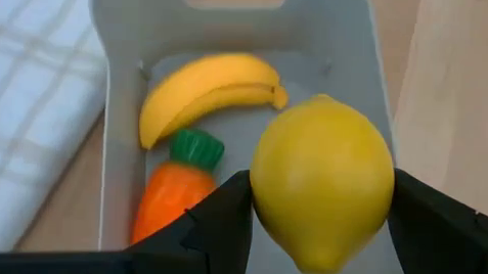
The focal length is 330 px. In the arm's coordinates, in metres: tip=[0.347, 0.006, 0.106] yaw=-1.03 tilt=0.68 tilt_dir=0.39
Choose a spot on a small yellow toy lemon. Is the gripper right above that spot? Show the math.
Small yellow toy lemon: at (323, 179)
Spot straight below the gripper: (319, 184)
Offset right in the image ≈ -0.005 m
Offset up in the image ≈ -0.003 m
Image right, in the arm's axes = (cos(yaw), sin(yaw)) = (cos(-1.03), sin(-1.03)) = (0.515, -0.857)
Image up, in the arm's axes = (-sin(yaw), cos(yaw)) = (0.857, 0.515)
Move = offset right * image right + offset up * image up = -0.005 * (0.515, -0.857) + (-0.003) * (0.857, 0.515) = (-0.005, 0.003) m
Target = tip + move = (0.347, 0.006) + (-0.005, 0.003) = (0.342, 0.009) m
Length of the move = sqrt((-0.005)^2 + 0.003^2) = 0.006 m
Lined up (within 0.02 m)? 0.006 < 0.02, so yes
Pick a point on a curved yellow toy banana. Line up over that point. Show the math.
Curved yellow toy banana: at (206, 94)
Spot straight below the gripper: (319, 184)
Offset right in the image ≈ -0.050 m
Offset up in the image ≈ 0.063 m
Image right, in the arm's axes = (cos(yaw), sin(yaw)) = (cos(-1.03), sin(-1.03)) = (0.515, -0.857)
Image up, in the arm's axes = (-sin(yaw), cos(yaw)) = (0.857, 0.515)
Move = offset right * image right + offset up * image up = -0.050 * (0.515, -0.857) + 0.063 * (0.857, 0.515) = (0.028, 0.075) m
Target = tip + move = (0.347, 0.006) + (0.028, 0.075) = (0.375, 0.081) m
Length of the move = sqrt(0.028^2 + 0.075^2) = 0.080 m
Lined up to begin with (within 0.02 m)? 0.080 >= 0.02, so no
